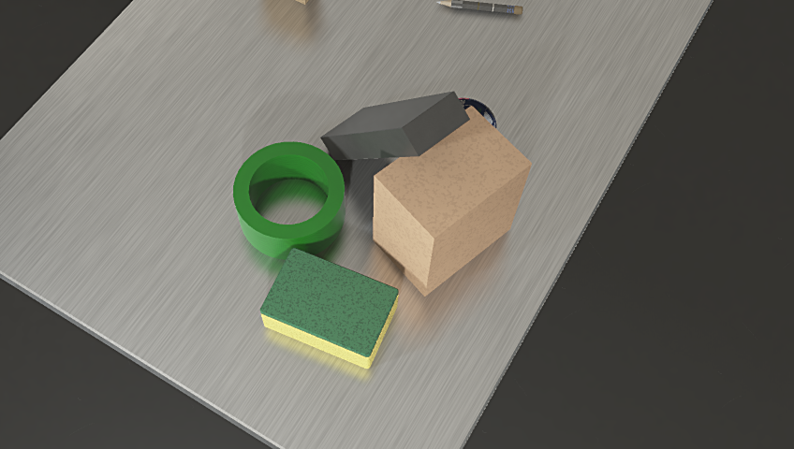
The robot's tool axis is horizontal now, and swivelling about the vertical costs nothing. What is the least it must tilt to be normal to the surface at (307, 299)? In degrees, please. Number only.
90
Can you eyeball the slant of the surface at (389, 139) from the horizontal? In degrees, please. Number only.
90
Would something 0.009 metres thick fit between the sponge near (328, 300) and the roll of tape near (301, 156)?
No.
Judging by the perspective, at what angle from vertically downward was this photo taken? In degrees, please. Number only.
27
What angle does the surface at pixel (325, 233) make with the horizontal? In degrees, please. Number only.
90
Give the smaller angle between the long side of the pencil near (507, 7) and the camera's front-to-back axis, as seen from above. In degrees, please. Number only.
88
